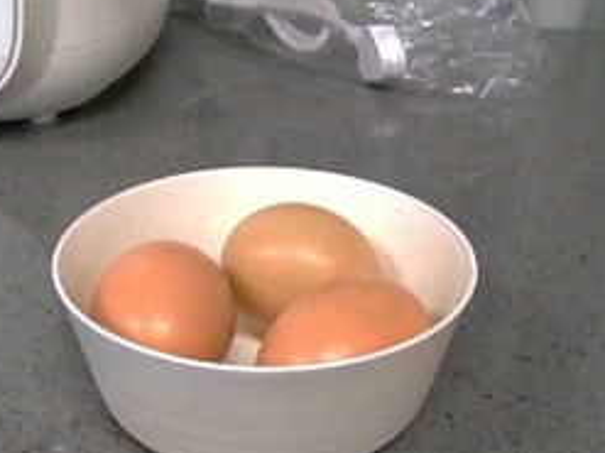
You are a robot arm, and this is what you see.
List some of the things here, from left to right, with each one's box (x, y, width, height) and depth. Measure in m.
1. brown egg: [88, 240, 150, 122], 0.269 m
2. brown egg: [220, 201, 162, 122], 0.293 m
3. brown egg: [257, 279, 177, 88], 0.253 m

